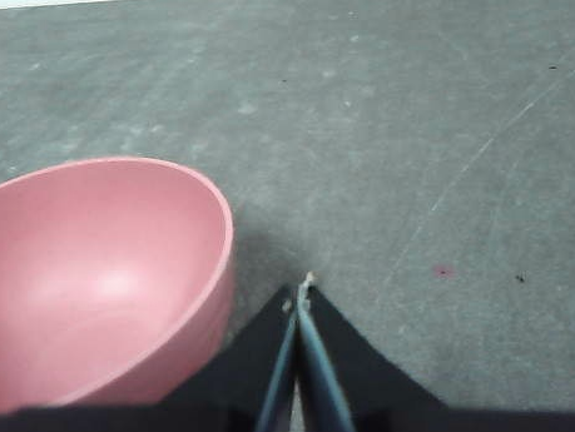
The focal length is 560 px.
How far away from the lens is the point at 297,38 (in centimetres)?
59.1

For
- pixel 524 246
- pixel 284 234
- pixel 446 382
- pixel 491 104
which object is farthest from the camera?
pixel 491 104

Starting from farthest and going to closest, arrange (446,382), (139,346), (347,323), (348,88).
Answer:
(348,88) > (139,346) > (446,382) > (347,323)

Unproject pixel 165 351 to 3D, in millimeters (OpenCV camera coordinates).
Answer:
(-37, 41, 175)

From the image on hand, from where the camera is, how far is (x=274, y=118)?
455 mm

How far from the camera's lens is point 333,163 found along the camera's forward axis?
1.282 feet

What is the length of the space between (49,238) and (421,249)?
0.640 feet

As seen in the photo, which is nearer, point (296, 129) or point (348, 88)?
point (296, 129)

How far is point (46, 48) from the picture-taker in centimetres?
66.4

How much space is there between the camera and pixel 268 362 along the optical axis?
0.308 feet

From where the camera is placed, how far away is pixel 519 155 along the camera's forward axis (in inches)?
14.45

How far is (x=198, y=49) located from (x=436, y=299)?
42.4 centimetres

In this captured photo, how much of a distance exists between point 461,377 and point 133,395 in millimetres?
143

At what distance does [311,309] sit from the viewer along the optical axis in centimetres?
11.6

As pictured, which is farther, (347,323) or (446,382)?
(446,382)

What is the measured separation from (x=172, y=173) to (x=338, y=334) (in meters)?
0.184

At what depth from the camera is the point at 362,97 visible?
0.463 m

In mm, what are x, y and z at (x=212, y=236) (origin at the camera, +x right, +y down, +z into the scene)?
(-33, 9, 251)

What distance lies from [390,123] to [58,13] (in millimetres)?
572

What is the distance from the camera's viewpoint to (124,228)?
29.5 centimetres

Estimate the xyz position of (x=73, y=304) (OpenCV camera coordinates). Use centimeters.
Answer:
(-10.9, 4.5, 29.5)

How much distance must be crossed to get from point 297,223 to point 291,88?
0.191 metres

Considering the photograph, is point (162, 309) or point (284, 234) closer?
point (162, 309)
